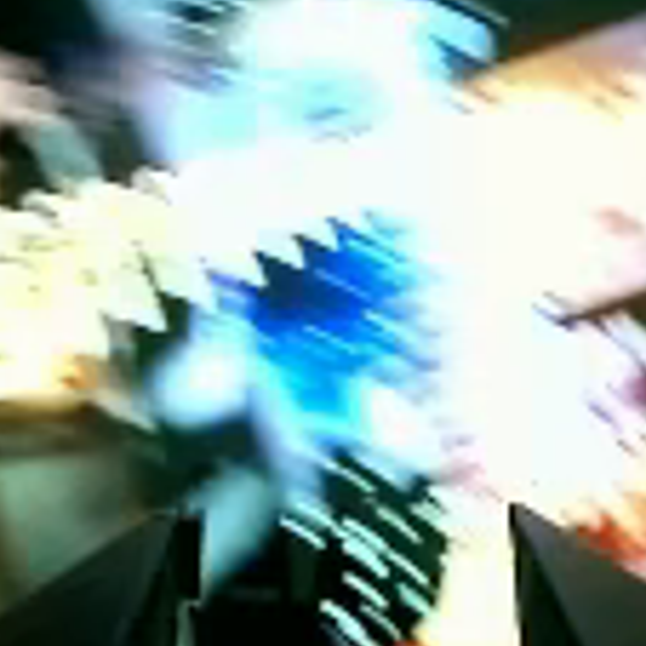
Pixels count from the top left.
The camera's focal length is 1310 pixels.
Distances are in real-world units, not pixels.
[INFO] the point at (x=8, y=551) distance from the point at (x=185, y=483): 2 inches
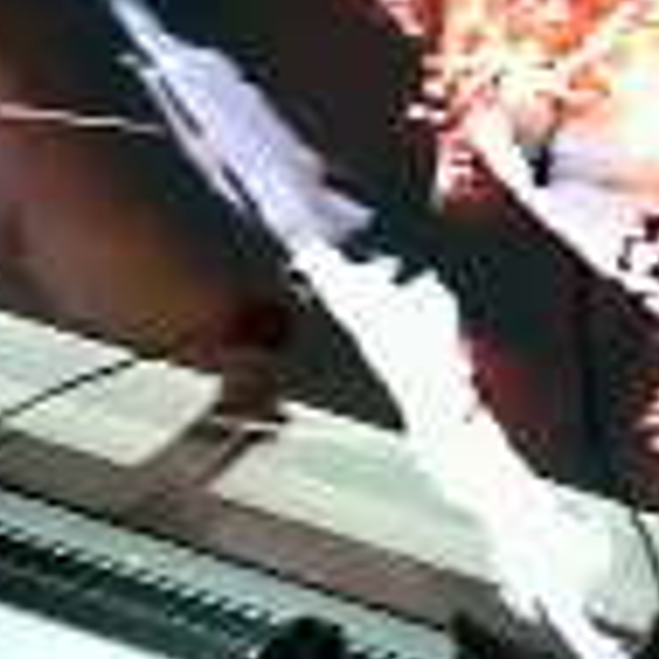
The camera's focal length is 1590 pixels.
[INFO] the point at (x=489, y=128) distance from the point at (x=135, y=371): 4 inches
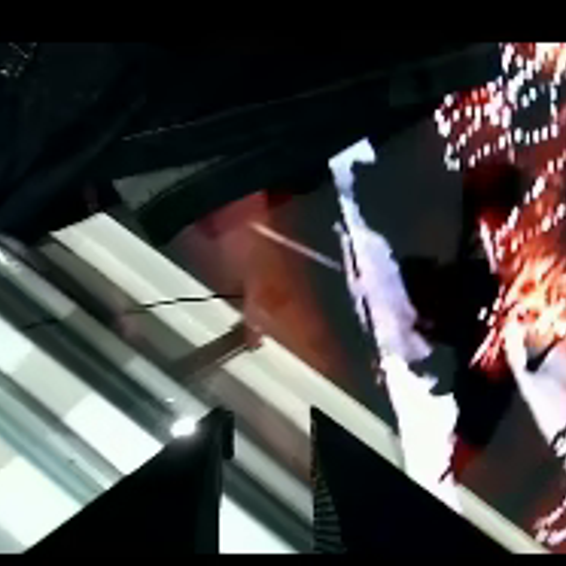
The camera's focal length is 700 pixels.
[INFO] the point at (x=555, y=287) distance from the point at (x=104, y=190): 9 inches
